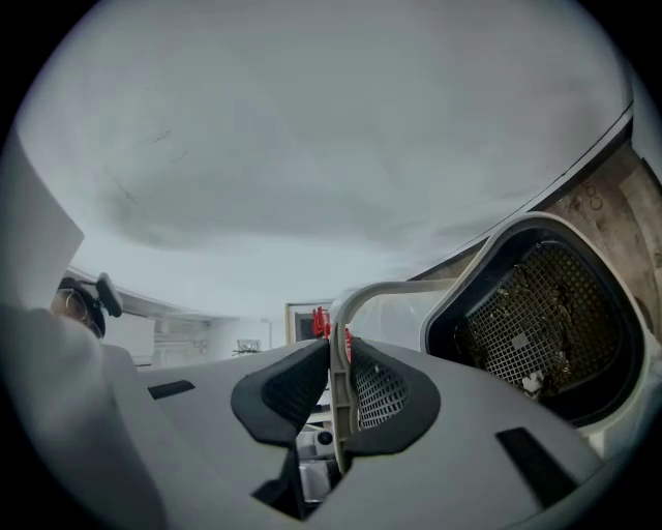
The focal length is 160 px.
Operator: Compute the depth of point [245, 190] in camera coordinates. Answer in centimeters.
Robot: 19.2 centimeters, roughly.
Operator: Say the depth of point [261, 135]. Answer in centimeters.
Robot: The camera is 12.7 centimeters from point [261, 135].
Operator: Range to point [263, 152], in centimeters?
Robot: Roughly 14.7 centimeters from the viewpoint.
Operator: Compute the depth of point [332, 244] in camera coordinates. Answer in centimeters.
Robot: Close to 35.6 centimeters.
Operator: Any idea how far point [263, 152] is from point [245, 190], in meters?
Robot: Approximately 0.067 meters.
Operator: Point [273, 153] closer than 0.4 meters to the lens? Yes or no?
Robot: yes
